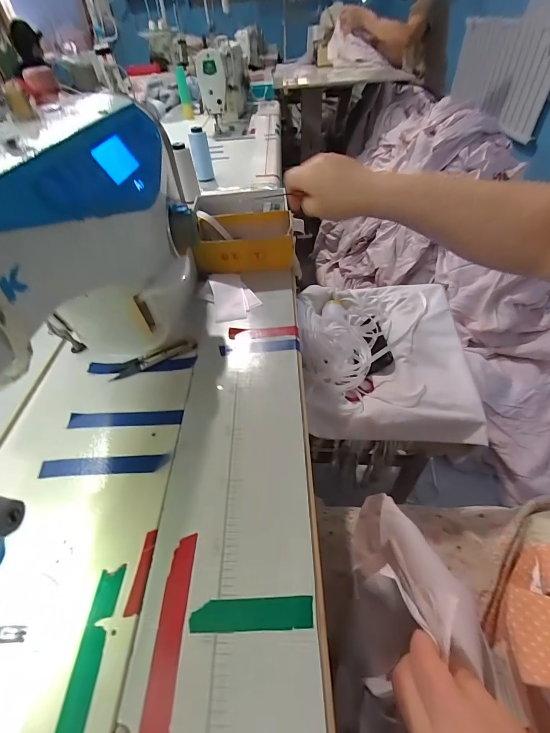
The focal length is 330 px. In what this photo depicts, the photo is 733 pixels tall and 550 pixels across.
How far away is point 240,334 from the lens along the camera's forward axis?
39.4 centimetres

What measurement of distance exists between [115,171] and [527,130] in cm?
271.6

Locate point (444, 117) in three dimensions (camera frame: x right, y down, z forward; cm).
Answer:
(57.9, -85.3, 111.4)

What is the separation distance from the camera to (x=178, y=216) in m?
0.359

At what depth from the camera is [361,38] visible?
1638mm

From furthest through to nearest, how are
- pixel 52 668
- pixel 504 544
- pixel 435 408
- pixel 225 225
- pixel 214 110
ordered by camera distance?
pixel 214 110 → pixel 435 408 → pixel 225 225 → pixel 504 544 → pixel 52 668

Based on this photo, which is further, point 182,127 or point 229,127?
point 182,127

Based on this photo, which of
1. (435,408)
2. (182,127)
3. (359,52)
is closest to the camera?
(435,408)

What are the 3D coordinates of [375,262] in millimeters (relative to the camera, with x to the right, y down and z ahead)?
(399, -412, 1285)

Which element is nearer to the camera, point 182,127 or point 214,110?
point 214,110

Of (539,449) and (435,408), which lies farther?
(539,449)

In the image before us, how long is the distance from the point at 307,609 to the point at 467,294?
1.168 m

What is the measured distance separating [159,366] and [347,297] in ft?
1.776

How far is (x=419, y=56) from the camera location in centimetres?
161.4

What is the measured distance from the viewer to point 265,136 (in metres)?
1.100

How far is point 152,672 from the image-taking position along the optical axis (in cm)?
20.0

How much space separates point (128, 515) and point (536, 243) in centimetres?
47.0

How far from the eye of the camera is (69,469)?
297 millimetres

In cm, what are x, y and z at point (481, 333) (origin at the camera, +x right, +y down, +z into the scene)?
(69.3, -11.0, 108.9)

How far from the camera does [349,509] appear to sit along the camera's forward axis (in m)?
0.443

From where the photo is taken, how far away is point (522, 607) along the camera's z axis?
25.7 cm

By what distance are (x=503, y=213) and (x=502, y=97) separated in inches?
97.91

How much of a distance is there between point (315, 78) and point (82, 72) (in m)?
1.216
